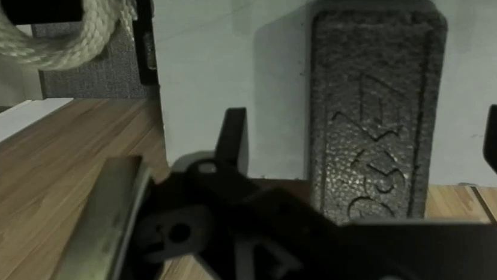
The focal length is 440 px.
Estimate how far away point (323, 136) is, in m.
0.18
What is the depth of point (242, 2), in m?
0.20
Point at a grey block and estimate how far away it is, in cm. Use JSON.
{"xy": [377, 35], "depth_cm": 16.5}
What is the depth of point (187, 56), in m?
0.21
